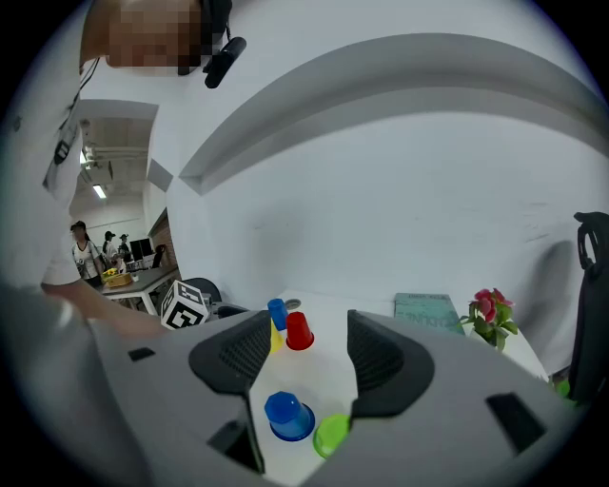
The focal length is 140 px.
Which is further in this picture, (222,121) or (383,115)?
(222,121)

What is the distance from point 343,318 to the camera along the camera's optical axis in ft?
1.294

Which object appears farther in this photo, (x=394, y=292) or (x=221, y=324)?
(x=394, y=292)

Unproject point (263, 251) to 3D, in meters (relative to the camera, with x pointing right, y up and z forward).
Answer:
(-0.213, -0.046, 0.661)

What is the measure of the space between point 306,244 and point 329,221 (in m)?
0.128

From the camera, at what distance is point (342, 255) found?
476 millimetres

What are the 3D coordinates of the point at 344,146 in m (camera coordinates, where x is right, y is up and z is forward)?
(0.113, 0.293, 0.390)

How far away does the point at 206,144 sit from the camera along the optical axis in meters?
0.506

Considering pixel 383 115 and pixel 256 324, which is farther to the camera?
pixel 383 115

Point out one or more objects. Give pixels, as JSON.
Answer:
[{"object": "blue cup", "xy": [286, 417]}, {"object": "green cup", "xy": [329, 433]}]

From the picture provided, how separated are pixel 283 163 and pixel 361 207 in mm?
337

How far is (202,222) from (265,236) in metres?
0.627

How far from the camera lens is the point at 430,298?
1.097 ft

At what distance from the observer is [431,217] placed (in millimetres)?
321

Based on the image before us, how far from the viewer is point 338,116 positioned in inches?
14.61

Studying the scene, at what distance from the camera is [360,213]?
1.371 feet

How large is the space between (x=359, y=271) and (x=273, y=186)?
45.5 cm

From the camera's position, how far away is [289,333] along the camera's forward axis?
30.9cm
